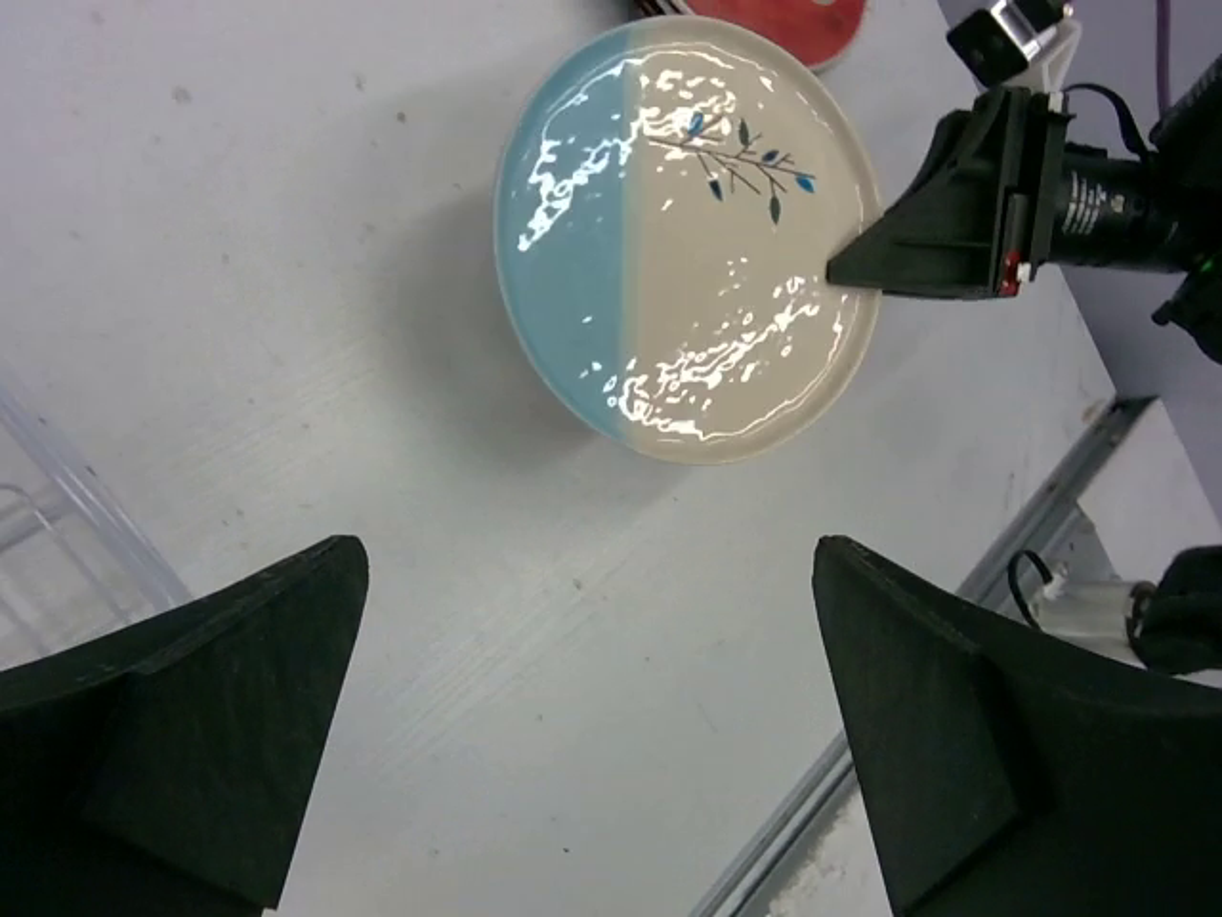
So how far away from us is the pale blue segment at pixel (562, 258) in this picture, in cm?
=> Around 32.4 cm.
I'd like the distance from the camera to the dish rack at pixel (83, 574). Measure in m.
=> It's 0.324 m away.
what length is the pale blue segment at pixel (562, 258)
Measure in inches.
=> About 5.4 in.
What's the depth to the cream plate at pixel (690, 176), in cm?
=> About 34.6 cm.
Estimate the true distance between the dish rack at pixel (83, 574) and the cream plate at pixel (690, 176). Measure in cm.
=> roughly 32.5 cm
